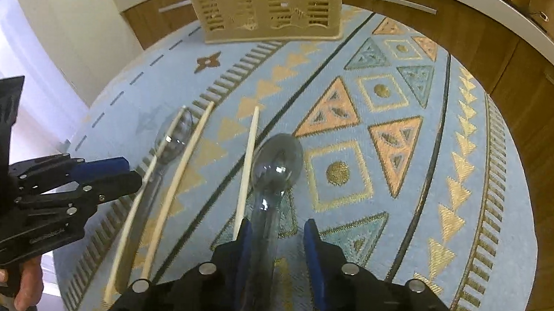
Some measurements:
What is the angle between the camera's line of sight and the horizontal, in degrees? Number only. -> 58
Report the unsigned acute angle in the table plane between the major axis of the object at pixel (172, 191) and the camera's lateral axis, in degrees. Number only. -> 59
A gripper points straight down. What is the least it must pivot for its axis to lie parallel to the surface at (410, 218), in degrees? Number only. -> 90
